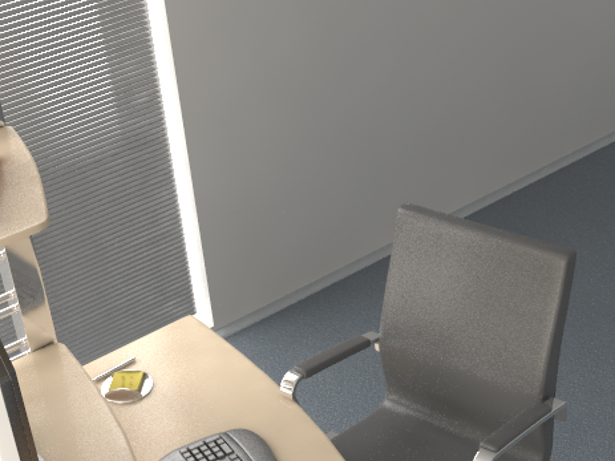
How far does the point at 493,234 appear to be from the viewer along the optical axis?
2861 mm

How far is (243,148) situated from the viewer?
4187 millimetres

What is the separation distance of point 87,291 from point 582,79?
2.49 m

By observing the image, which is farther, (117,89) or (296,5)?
(296,5)

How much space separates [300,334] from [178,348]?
1330 mm

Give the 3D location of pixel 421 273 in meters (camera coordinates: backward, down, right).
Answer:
(-2.99, 0.11, 0.29)

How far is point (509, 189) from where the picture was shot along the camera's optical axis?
17.0ft

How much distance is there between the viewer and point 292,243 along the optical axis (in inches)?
177

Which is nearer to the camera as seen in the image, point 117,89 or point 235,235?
point 117,89

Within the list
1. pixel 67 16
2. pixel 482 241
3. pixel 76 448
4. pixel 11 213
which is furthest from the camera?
pixel 67 16

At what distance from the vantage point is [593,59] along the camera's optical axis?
17.3 feet

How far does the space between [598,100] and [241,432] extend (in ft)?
10.6

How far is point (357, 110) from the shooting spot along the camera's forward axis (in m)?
4.47

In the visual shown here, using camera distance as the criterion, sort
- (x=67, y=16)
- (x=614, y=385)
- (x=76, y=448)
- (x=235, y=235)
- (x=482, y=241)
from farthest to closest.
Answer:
(x=235, y=235)
(x=614, y=385)
(x=67, y=16)
(x=482, y=241)
(x=76, y=448)

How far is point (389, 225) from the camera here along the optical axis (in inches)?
189

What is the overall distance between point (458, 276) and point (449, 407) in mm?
376

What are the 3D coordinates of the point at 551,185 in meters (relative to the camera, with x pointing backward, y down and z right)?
(-5.23, -0.20, 1.08)

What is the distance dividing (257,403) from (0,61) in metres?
1.41

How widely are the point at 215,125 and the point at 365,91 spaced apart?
0.68 m

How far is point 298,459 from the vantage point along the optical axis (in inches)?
106

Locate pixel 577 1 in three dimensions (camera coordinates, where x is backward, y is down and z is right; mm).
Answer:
(-5059, -979, 1156)

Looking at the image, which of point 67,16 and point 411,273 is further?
point 67,16

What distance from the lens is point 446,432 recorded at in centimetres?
308
